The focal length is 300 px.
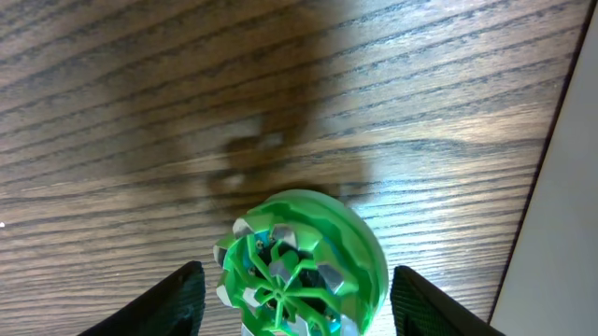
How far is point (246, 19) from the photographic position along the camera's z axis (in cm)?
8.0

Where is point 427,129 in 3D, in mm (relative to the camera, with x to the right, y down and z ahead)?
(40, -13, 97)

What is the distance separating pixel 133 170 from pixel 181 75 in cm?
3.9

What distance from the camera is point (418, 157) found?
0.334ft

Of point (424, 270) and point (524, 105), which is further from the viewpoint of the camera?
point (424, 270)

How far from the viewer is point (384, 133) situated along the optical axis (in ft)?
0.319

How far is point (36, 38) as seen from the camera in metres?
0.081

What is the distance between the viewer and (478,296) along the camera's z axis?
0.139 m

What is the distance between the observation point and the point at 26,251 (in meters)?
0.120

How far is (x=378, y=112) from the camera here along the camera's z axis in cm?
9.4

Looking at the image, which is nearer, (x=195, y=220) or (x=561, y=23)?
(x=561, y=23)

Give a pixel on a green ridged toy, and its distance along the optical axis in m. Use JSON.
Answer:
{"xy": [304, 257], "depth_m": 0.089}

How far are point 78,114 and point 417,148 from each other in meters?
0.107

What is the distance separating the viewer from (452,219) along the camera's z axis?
0.116m

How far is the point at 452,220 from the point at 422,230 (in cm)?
1.2

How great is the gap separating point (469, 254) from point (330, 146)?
7.9cm

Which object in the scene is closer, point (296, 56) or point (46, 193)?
point (296, 56)

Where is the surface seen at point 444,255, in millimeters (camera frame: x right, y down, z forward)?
(59, 36, 125)
